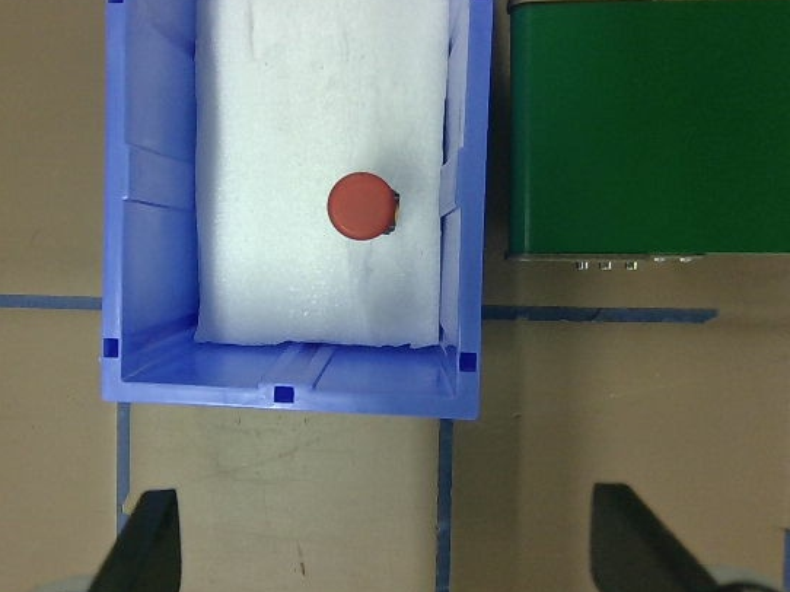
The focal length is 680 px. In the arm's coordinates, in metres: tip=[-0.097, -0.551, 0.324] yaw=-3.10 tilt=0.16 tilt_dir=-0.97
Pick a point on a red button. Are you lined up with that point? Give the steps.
Red button: at (360, 206)
Spot straight below the gripper: (386, 364)
Error right in the image ≈ -0.012 m
Error up in the image ≈ 0.093 m
Image right, in the arm's axes = (cos(yaw), sin(yaw)) = (cos(-3.10), sin(-3.10)) = (-0.999, -0.042)
Image up, in the arm's axes = (-sin(yaw), cos(yaw)) = (0.042, -0.999)
Move = error right × image right + error up × image up = -0.012 × (-0.999, -0.042) + 0.093 × (0.042, -0.999) = (0.016, -0.092) m
Target = tip + move = (-0.097, -0.551) + (0.016, -0.092) = (-0.081, -0.643) m
Length of the move = √(0.016² + (-0.092)²) = 0.093 m
Lined up (within 0.02 m)? 0.093 ≥ 0.02, so no
